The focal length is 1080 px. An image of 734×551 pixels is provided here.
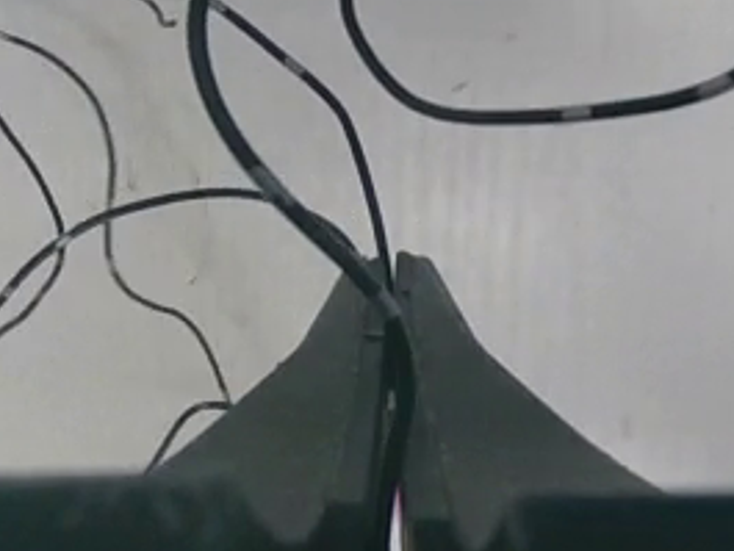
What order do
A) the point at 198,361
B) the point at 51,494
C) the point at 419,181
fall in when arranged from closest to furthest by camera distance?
the point at 51,494 → the point at 419,181 → the point at 198,361

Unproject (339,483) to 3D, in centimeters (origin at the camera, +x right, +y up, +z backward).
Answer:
(-0.2, -1.4, -7.7)

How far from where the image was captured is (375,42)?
24.6cm

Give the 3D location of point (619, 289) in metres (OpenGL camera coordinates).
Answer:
(0.062, -0.003, -0.266)

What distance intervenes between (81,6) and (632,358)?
0.160m

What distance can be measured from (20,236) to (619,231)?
0.497 ft

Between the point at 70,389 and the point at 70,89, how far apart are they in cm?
8.6

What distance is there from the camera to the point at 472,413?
9.2 cm

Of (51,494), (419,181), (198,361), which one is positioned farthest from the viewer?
(198,361)

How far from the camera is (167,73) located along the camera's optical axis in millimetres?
256

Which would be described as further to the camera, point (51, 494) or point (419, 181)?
point (419, 181)

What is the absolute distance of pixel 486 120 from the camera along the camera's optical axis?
9.89 inches

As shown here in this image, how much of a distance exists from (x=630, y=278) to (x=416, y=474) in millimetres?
194

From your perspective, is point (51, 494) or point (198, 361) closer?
point (51, 494)

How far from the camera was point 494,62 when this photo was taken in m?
0.245

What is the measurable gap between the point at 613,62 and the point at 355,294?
136mm

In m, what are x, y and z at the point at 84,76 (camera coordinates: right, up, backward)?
(-0.068, 0.048, -0.259)

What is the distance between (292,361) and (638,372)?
188 mm

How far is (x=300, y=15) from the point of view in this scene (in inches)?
9.66

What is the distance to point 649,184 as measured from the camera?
253 mm

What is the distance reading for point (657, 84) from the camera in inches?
9.53

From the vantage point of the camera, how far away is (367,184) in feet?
0.861

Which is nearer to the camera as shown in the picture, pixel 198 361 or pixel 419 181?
pixel 419 181
